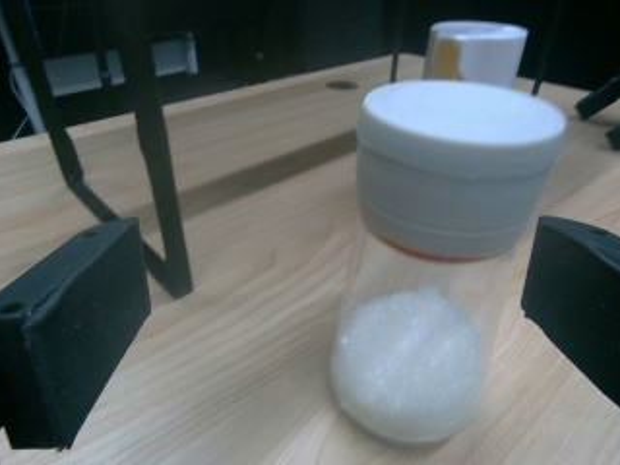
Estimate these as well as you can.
> What's the distance to the point at column 264, row 235 from the camera position? Use a full sentence.
The depth of the point at column 264, row 235 is 33.0 centimeters.
> Is the wooden table @ column 260, row 252 more remote from the camera than the point at column 93, row 427?
yes
